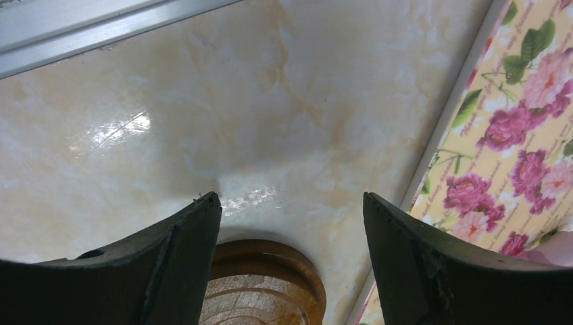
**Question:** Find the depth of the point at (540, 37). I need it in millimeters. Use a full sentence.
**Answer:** The camera is separated from the point at (540, 37) by 163mm.

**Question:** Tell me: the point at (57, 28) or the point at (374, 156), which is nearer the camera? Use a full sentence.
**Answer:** Comparing the point at (57, 28) with the point at (374, 156), the nearer to the camera is the point at (57, 28).

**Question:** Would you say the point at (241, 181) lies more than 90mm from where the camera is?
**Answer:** Yes.

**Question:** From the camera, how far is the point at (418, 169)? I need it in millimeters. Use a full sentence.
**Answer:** The camera depth at the point at (418, 169) is 181mm.

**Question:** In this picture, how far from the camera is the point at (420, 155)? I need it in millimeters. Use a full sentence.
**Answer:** The point at (420, 155) has a depth from the camera of 179mm.

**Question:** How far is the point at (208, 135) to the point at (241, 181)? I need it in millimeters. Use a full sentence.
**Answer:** The segment joining the point at (208, 135) and the point at (241, 181) has a length of 30mm.

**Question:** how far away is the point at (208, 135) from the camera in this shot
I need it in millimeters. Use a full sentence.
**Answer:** The depth of the point at (208, 135) is 143mm.

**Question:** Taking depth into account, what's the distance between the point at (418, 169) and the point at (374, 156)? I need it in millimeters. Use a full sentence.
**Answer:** The point at (418, 169) and the point at (374, 156) are 33mm apart.

